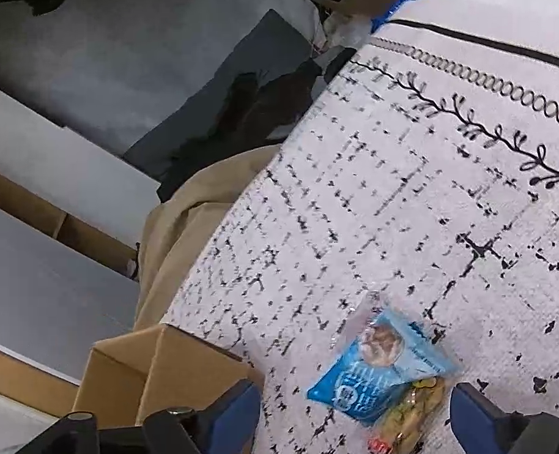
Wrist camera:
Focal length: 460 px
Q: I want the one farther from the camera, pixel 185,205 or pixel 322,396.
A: pixel 185,205
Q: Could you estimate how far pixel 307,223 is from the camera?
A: around 38.1 centimetres
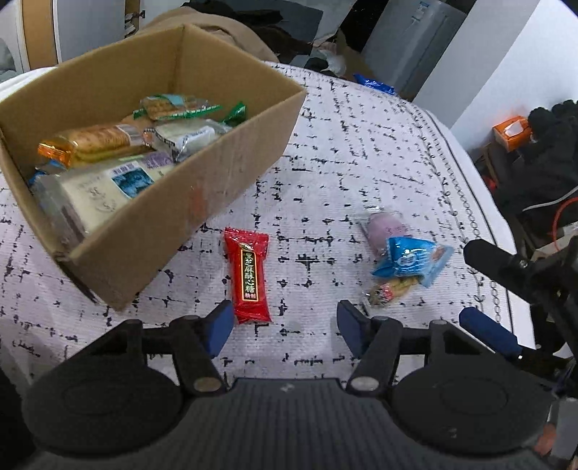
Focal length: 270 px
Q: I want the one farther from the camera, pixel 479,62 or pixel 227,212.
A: pixel 479,62
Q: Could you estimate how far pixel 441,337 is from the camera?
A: around 7.7 centimetres
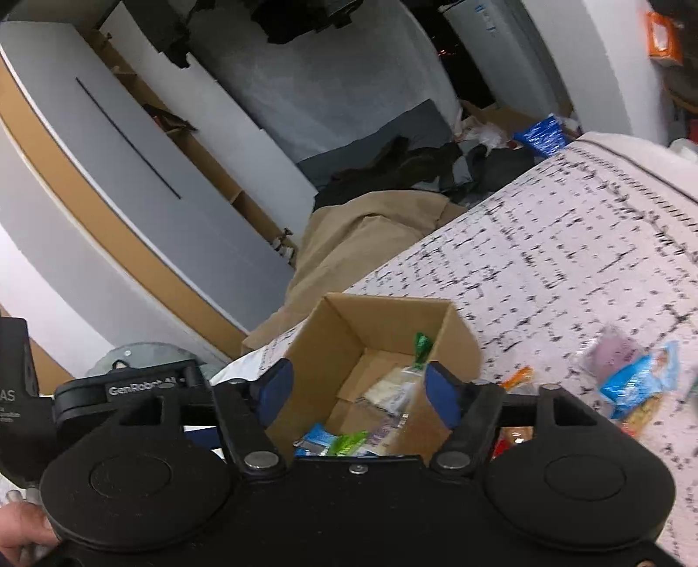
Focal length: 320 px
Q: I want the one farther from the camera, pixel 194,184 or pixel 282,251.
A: pixel 282,251
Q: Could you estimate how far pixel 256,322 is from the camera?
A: around 112.7 centimetres
